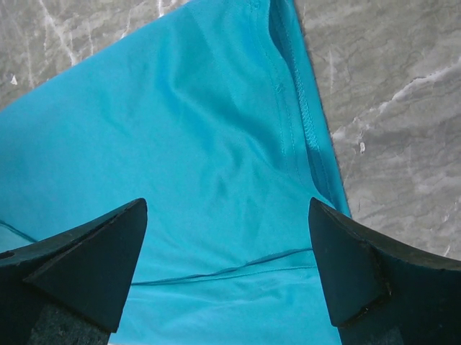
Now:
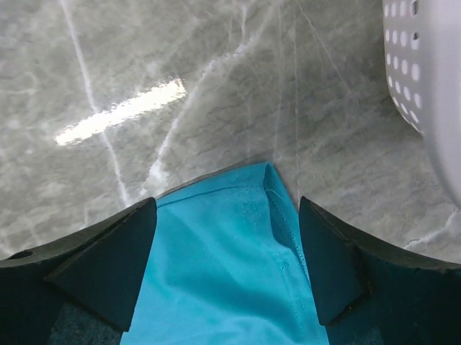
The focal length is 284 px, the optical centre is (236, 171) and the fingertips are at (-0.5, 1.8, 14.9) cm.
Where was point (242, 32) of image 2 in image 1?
out of view
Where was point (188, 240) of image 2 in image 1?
[200, 48]
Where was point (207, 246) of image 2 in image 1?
[215, 60]
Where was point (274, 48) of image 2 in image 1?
out of view
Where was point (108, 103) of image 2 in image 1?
out of view
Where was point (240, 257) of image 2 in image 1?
[242, 77]
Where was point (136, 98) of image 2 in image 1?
out of view
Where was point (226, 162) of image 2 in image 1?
out of view
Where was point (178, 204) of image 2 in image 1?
[198, 3]
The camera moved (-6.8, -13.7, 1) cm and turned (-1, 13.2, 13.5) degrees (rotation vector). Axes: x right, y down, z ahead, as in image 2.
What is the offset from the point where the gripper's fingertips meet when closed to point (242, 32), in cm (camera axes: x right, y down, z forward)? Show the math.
Same point in image 1: out of view, so can't triangulate
Depth ≈ 15.6 cm
Right of the camera = (x − centre x) × depth / focal length = (242 − 236) × 15.6 / 284 = 0.3 cm
Down from the camera = (y − centre y) × depth / focal length = (32 − 171) × 15.6 / 284 = -7.6 cm
Offset = (right, down, depth) − fingertips = (0.3, -7.6, 15.6) − (-0.5, 1.8, 14.9) = (0.8, -9.4, 0.7) cm
Between the fingers? no
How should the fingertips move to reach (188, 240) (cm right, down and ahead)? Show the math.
Same point in image 1: (200, 48)
Lens distortion: small
Corrected for the turn = (200, 48) rotated by (1, -13.2, -13.5) degrees = (99, 54)
Shift in y = 54 − 240 = -186 px
Pixels from centre = 54 − 171 = -117 px
Depth = (focal length × move down − pixels from centre × move ahead) / shift = (284 × (-13.7) − (-117) × 1) / (-186) = (-3890.8 − (-117)) / (-186) = -3773.8 / (-186) = 20.3 cm
Right of the camera = (x − centre x) × depth / focal length = (188 − 236) × 20.3 / 284 = -3.4 cm
Down from the camera = (y − centre y) × depth / focal length = (240 − 171) × 20.3 / 284 = 4.9 cm
Offset = (right, down, depth) − fingertips = (-3.4, 4.9, 20.3) − (-0.5, 1.8, 14.9) = (-2.9, 3.1, 5.4) cm
Between the fingers? no
